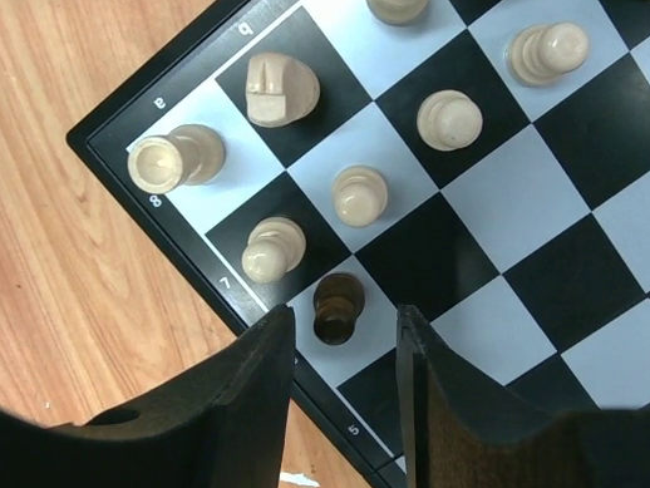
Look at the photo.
Is the fingertip distance to the cream-white chessmen located at x=173, y=161 shorter than 12 centimeters? (Y/N)
Y
Is the fingertip distance to the chessboard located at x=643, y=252 shorter than 20 centimeters? (Y/N)
Y
Is the fingertip distance to the dark pawn located at x=339, y=290 shorter than 2 centimeters? (Y/N)
Y
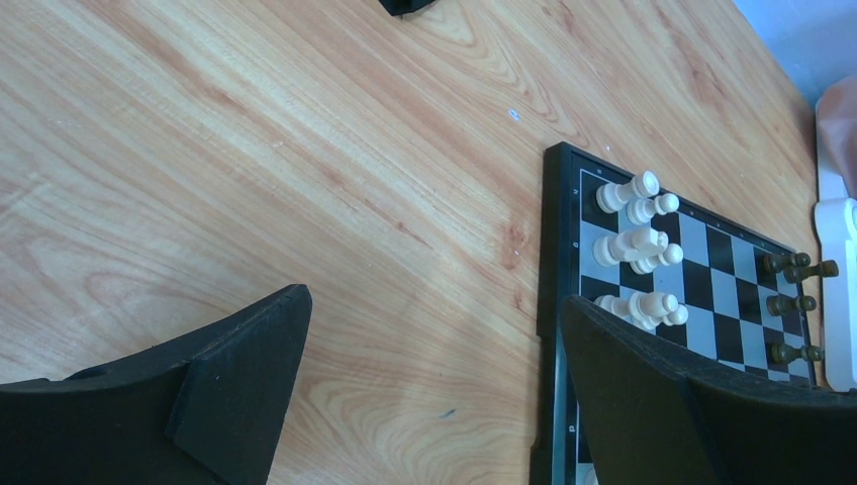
Is the fingertip distance to the chessboard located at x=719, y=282 shorter than 33 centimeters? (Y/N)
Y
Is the fingertip distance to the dark pawn located at x=783, y=305 shorter than 20 centimeters? (Y/N)
N
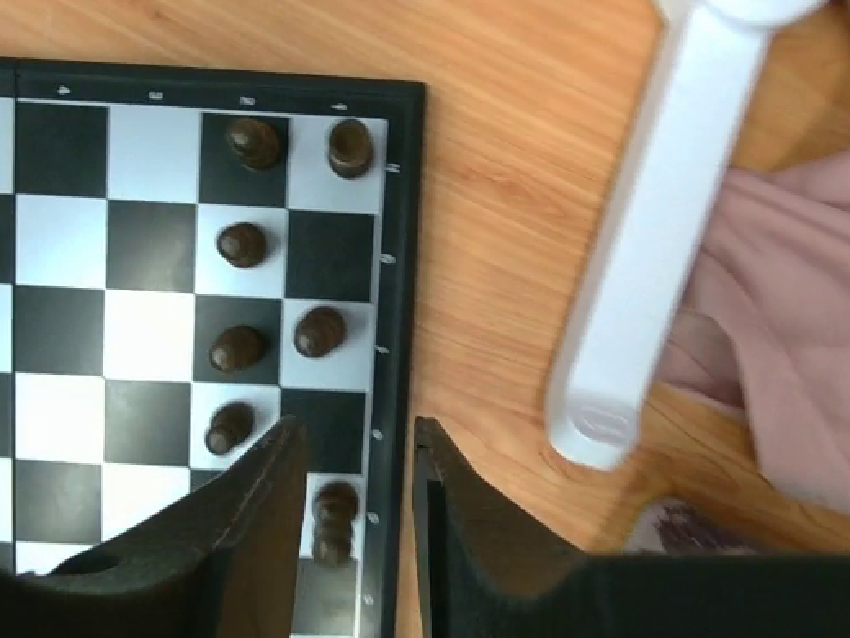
Is the fingertip distance to the dark pawn located at x=319, y=332 shorter than 4 centimeters? (Y/N)
N
Is the fingertip distance to the board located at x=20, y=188 shorter than 31 centimeters? (Y/N)
Y
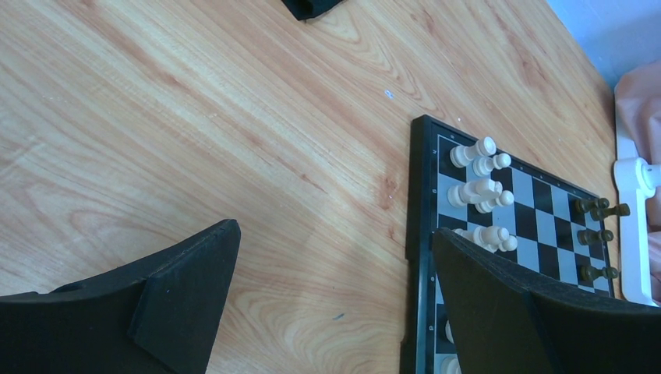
Is the fingertip distance to the dark pawn located at x=620, y=210 shorter than 74 centimeters? (Y/N)
Y
Is the fingertip distance to the chessboard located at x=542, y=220 shorter than 10 centimeters? (Y/N)
N
